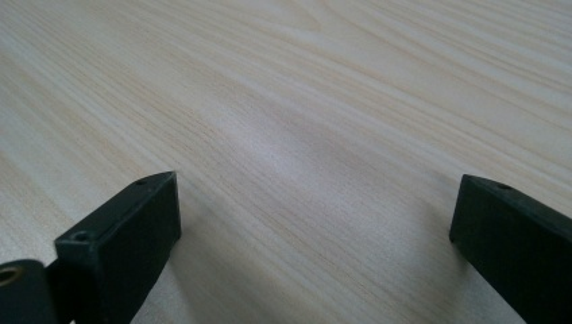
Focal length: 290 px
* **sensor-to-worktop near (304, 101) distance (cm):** 12.5
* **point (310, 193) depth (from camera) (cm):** 10.6
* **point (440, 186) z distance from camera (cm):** 10.8
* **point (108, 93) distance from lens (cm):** 12.7
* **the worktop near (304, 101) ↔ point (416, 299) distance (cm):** 8.3
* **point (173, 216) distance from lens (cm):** 8.1
